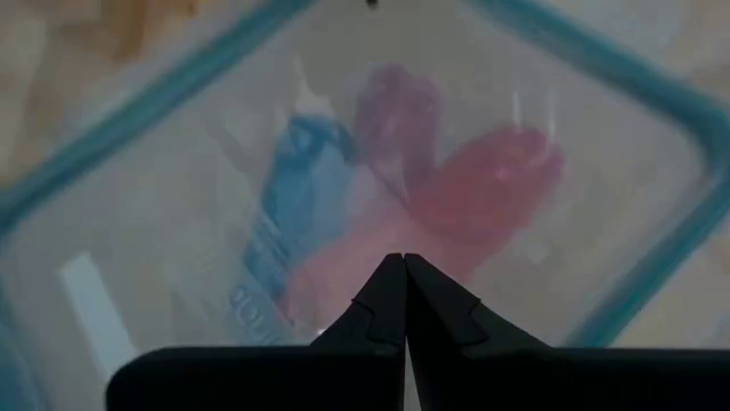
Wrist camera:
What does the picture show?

A dim, blurry view past a black gripper of a clear, teal-rimmed container or lid, with pink, red and blue shapes visible in the middle.

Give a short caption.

Gripper above a teal-rimmed clear container

I want to know how far the spot seen at [299, 182] is from the camera. Give it in inches.

9.0 inches

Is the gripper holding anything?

Nothing clearly visible

